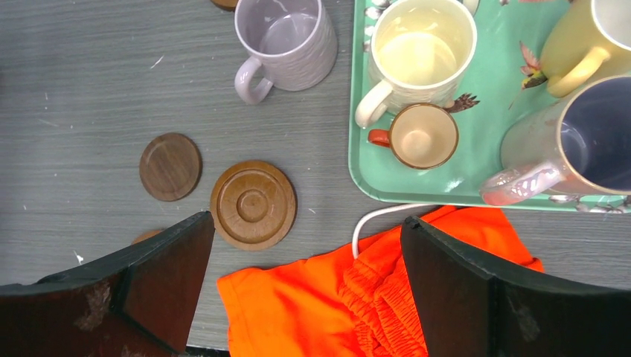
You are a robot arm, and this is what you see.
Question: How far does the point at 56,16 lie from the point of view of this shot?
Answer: 18.8 in

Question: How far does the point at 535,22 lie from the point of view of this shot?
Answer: 13.6 in

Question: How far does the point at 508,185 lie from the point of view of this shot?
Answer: 10.2 in

